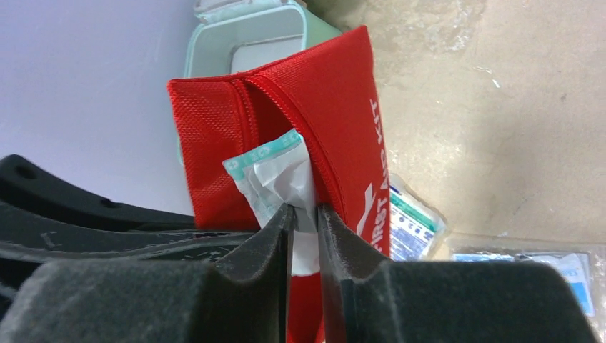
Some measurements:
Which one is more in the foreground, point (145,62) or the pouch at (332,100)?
The pouch at (332,100).

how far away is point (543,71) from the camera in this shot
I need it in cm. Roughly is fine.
~26 cm.

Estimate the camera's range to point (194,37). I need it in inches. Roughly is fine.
~19 in.

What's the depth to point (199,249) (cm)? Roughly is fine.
~14 cm.

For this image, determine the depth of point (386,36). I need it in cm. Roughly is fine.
~36 cm.

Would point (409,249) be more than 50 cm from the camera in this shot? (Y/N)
N.

